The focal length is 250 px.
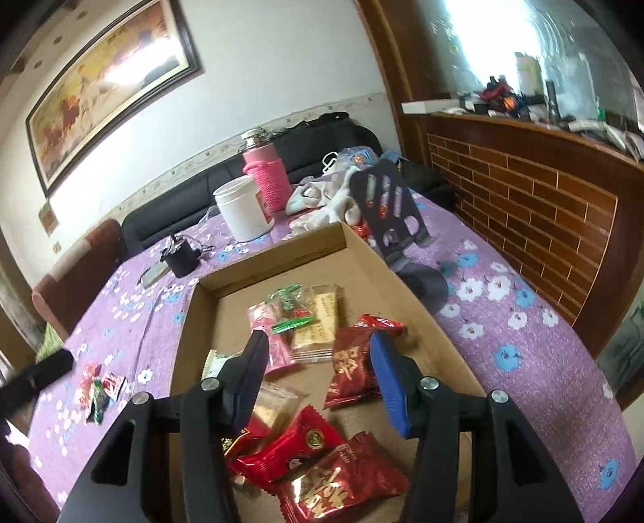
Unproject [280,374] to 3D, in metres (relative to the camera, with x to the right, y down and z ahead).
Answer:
(-0.032, 0.086, 0.190)

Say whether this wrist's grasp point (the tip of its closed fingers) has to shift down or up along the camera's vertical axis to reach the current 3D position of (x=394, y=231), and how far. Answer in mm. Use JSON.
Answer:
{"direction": "up", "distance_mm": 68}

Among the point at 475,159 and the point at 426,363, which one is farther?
the point at 475,159

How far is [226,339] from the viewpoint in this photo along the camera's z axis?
0.807 feet

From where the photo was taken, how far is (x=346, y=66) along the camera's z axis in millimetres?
1245

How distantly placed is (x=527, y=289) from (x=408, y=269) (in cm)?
12.9

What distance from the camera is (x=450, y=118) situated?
755mm

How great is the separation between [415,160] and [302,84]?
2.928 ft

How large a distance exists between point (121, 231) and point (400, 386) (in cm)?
202.8

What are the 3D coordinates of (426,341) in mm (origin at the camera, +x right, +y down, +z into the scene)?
(76, 51, 161)

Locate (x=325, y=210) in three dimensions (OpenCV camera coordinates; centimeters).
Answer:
(0.9, -9.2, 37.0)

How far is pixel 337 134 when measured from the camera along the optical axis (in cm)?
132.2

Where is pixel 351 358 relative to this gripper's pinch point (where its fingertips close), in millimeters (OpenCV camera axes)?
(19, 20, 23)

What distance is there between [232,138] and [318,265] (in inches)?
59.95

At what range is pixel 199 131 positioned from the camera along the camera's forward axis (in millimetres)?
1331

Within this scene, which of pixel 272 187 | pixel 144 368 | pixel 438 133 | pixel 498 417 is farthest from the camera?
pixel 438 133

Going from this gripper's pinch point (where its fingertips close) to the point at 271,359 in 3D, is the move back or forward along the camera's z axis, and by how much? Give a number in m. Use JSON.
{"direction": "forward", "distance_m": 0.063}

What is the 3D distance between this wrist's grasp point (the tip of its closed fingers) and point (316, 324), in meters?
0.078

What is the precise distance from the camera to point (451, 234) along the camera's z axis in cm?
25.6

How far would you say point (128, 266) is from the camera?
0.616 meters

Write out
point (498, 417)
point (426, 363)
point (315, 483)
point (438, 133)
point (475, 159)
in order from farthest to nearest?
point (438, 133), point (475, 159), point (426, 363), point (315, 483), point (498, 417)

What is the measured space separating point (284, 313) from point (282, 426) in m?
0.098

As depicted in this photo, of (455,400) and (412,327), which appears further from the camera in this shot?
(412,327)

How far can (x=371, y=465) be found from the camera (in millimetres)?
104

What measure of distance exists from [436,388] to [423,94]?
1413mm

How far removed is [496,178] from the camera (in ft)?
2.126

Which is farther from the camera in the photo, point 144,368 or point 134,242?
point 134,242
